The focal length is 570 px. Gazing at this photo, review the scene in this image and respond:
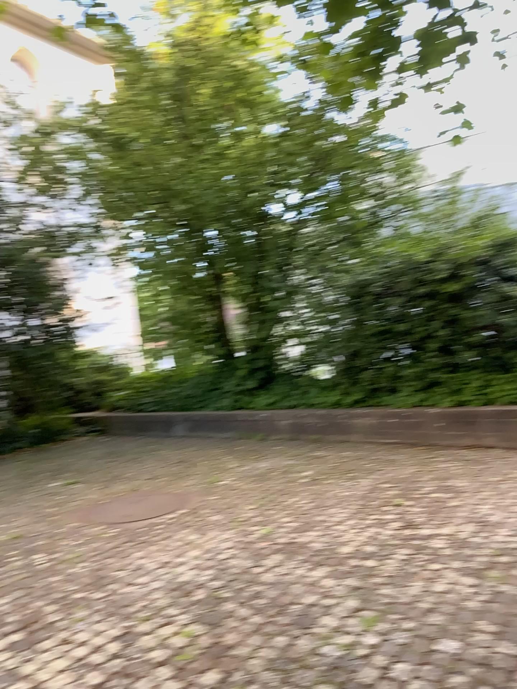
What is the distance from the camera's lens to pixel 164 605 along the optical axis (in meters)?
2.77

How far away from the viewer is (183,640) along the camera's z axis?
2.44 metres

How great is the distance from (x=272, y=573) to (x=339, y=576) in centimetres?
36

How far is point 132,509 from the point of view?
14.4 feet

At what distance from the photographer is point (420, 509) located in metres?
3.80

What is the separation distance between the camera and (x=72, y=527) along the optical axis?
406cm

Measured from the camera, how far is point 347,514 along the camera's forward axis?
151 inches

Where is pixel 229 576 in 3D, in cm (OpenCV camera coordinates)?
(-15, 126, 304)

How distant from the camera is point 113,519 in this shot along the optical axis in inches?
164

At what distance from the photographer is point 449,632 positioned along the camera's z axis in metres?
2.32

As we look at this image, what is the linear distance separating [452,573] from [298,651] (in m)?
0.97

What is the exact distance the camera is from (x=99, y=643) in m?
2.48

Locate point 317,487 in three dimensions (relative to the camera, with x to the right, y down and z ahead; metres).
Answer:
(0.48, 1.18, 4.52)

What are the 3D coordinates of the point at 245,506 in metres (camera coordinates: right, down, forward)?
(-0.09, 1.24, 4.21)
